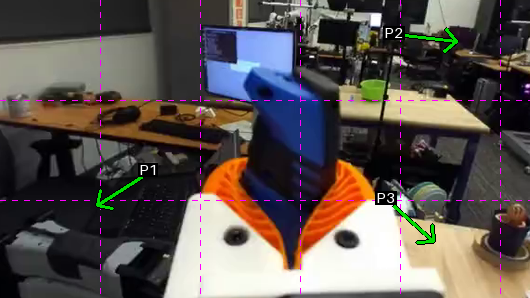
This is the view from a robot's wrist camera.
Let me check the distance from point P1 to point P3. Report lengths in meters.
About 0.84 metres.
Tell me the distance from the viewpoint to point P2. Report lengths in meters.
5.55 metres from the camera.
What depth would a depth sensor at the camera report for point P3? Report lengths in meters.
It's roughly 0.82 metres from the lens.
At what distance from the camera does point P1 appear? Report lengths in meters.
About 0.88 metres from the camera.
